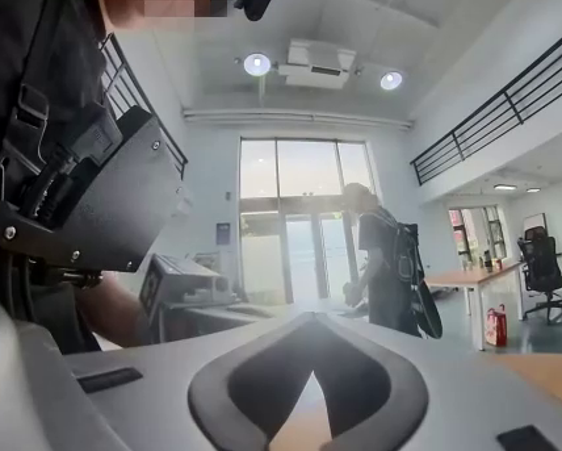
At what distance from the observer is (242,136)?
640.9 cm

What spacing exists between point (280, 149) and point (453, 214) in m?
7.32

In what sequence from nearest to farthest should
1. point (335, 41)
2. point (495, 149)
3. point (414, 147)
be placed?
point (495, 149) → point (335, 41) → point (414, 147)

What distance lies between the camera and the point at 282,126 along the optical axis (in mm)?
6546

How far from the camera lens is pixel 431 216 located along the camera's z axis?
5.98 m

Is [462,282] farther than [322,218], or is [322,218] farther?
[322,218]

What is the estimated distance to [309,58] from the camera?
418.1 cm

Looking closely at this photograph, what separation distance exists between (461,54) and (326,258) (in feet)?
25.09

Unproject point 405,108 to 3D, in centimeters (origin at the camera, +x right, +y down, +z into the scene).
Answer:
(482.5, -469.4, 614.0)

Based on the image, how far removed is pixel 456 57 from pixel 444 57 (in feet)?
1.44

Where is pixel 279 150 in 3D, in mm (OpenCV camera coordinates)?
(-116, -2590, 6634)

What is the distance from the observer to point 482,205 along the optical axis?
618.2 centimetres

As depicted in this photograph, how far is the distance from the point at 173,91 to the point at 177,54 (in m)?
1.05

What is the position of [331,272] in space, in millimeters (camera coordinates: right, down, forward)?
(1541, 1494, 5971)

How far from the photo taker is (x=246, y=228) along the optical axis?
6.05m

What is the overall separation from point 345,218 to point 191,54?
283.60 inches

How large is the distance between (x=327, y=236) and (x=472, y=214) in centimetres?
663.9

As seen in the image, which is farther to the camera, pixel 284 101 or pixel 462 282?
pixel 284 101

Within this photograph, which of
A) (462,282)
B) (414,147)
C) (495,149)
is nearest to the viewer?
(462,282)

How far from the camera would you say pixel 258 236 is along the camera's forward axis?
6048 mm

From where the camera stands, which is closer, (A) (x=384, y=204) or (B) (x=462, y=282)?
(B) (x=462, y=282)

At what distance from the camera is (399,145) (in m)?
6.58

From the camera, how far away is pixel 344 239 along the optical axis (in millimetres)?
6200
